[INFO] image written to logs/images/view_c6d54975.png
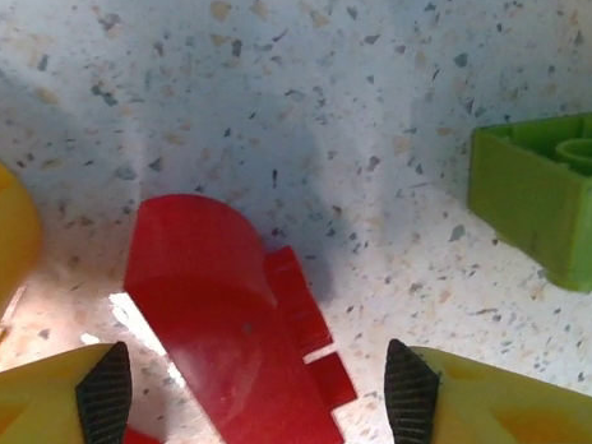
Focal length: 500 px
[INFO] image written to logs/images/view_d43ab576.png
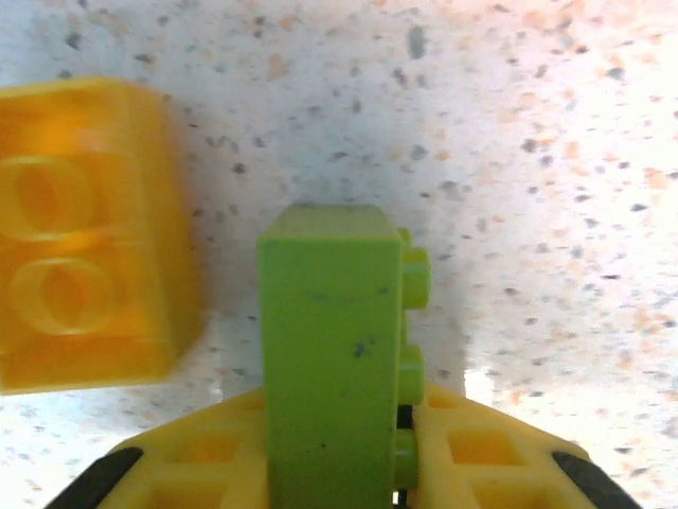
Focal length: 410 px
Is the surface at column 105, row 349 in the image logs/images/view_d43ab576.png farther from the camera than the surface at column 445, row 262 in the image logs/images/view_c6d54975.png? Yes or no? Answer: No
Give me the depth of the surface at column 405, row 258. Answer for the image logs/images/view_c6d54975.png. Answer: Approx. 4.6 inches
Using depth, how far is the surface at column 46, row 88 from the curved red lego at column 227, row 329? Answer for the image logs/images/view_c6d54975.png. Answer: Approx. 2.1 inches
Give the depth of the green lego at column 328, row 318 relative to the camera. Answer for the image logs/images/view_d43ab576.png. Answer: Approx. 2.2 inches
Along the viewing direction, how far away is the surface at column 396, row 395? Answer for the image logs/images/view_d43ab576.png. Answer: Approx. 2.4 inches
